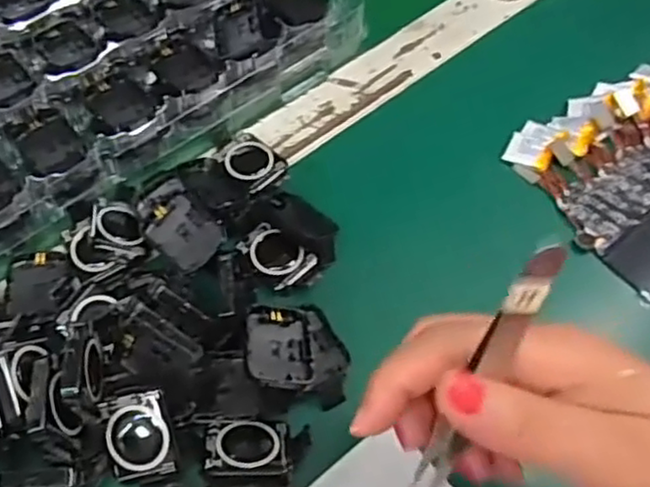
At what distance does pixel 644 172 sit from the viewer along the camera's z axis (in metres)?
0.407

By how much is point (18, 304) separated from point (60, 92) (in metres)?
0.135

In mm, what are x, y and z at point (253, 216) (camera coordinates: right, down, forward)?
(-41, -15, 368)

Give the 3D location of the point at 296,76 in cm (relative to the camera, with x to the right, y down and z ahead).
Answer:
(-2.0, -10.9, 43.0)

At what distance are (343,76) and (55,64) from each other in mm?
186

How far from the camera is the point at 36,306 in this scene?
33.2cm

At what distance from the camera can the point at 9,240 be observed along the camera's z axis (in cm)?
34.5

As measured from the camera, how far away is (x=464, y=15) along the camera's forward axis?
47.9 centimetres

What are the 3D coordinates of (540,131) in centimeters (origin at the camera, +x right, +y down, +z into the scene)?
(12.3, -6.7, 41.6)

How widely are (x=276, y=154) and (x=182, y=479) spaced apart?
192 millimetres

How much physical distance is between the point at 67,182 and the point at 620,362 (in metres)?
0.278

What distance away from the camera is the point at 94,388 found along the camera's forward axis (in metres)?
0.290

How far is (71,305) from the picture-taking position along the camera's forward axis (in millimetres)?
320

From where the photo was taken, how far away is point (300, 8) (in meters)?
0.433

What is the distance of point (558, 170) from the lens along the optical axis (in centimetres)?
40.7

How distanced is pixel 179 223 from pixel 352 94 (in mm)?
155

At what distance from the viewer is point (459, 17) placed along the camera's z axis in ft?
1.575
